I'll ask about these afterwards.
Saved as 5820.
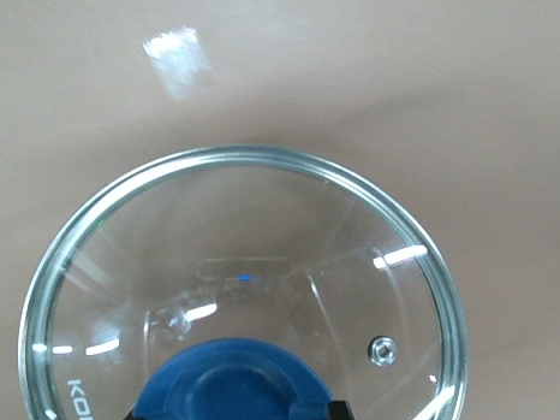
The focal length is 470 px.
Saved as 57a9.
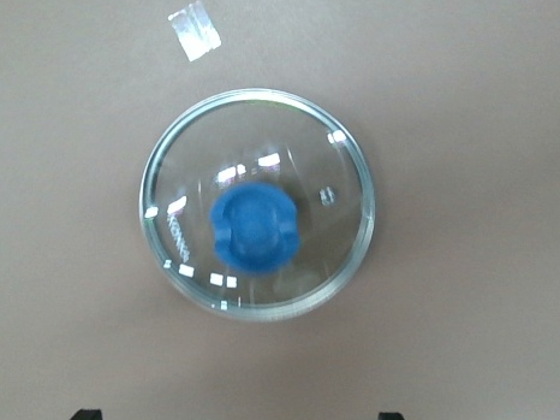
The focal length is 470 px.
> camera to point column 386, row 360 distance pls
0.379 meters
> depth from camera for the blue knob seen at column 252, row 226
0.300 meters
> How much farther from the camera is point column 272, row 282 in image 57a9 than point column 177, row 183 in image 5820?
0.123 meters
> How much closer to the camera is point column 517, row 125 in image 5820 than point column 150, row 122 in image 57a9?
0.070 meters
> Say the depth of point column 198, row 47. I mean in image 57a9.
0.322 meters
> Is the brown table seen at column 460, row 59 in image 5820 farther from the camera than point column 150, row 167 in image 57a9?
nope
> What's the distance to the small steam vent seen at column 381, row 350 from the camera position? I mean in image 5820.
0.255 meters
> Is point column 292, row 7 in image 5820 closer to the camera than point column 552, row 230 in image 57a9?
yep
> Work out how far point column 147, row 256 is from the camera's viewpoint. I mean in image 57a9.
0.358 meters
